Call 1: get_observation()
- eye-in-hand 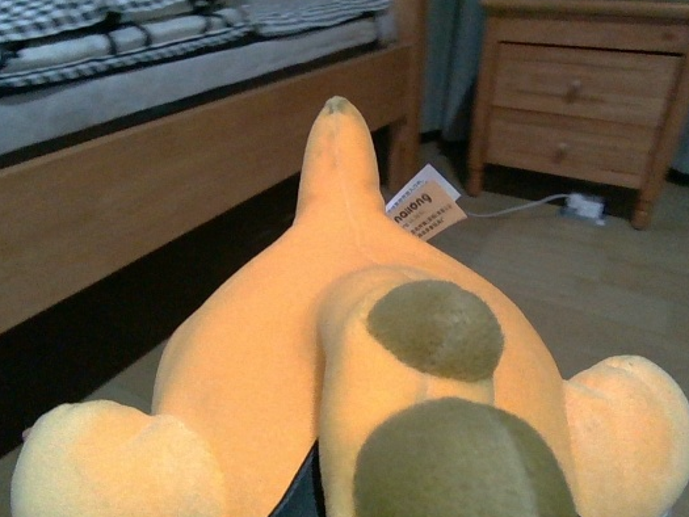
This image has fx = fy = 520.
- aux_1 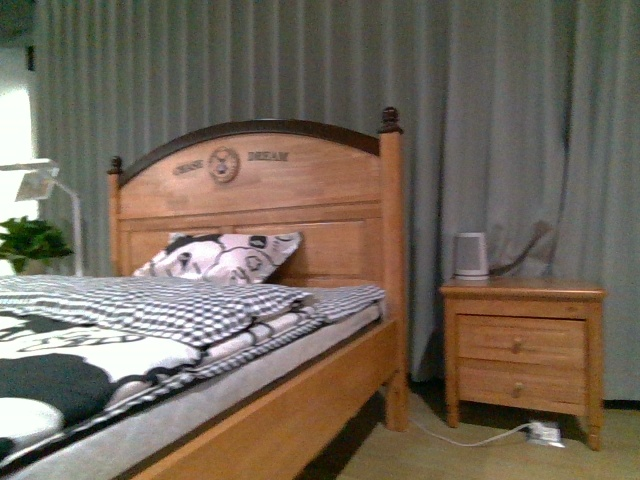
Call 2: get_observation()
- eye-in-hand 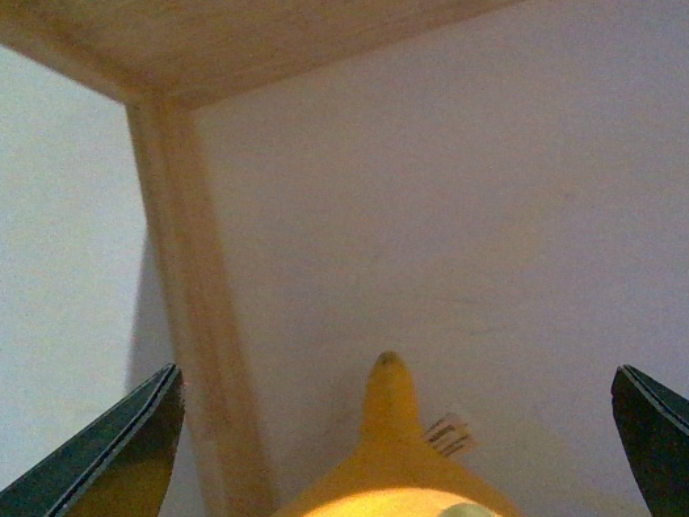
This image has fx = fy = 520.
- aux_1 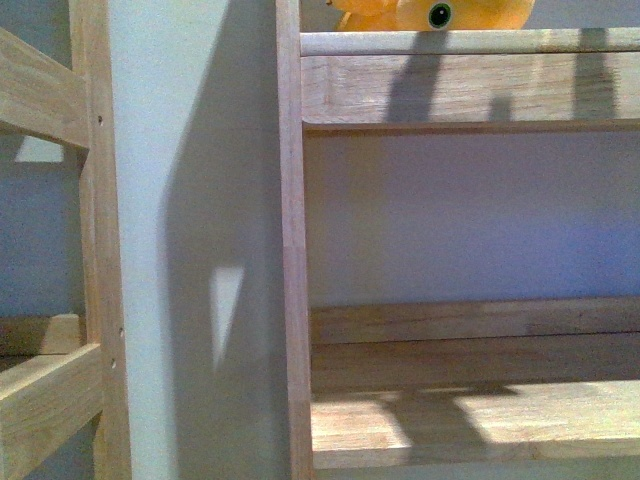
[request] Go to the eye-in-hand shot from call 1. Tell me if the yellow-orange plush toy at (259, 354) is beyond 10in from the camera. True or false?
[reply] false
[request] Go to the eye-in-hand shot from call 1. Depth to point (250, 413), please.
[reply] The depth of point (250, 413) is 4.6in.
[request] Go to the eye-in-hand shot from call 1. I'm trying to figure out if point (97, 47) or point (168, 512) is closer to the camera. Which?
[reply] Checking point (97, 47) against point (168, 512), the one with less depth is point (168, 512).
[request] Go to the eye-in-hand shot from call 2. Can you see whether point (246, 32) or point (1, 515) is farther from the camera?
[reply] Of point (246, 32) and point (1, 515), the one sitting further away is point (246, 32).
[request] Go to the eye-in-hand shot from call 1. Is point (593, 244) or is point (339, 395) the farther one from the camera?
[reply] Comparing point (339, 395) and point (593, 244), the more distant object is point (593, 244).
